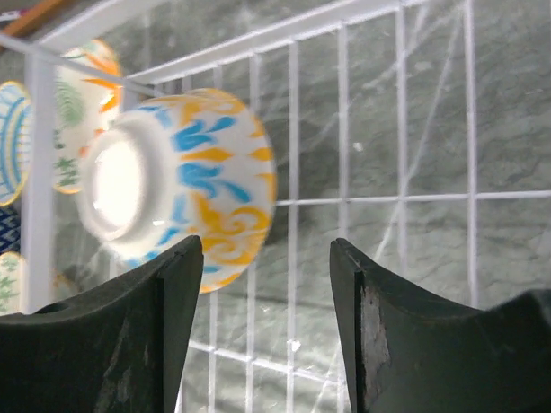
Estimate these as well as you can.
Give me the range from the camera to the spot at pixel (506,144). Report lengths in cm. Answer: It's about 16.7 centimetres away.
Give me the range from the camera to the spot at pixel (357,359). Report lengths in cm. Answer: It's about 9.6 centimetres away.
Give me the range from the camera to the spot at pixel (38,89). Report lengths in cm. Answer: It's about 19.7 centimetres away.
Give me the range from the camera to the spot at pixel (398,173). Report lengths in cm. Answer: It's about 19.4 centimetres away.
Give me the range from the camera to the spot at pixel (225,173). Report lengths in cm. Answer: It's about 16.8 centimetres away.
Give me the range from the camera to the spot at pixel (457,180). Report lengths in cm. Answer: It's about 17.8 centimetres away.
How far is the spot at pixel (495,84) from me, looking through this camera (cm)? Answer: Depth: 16.9 centimetres.
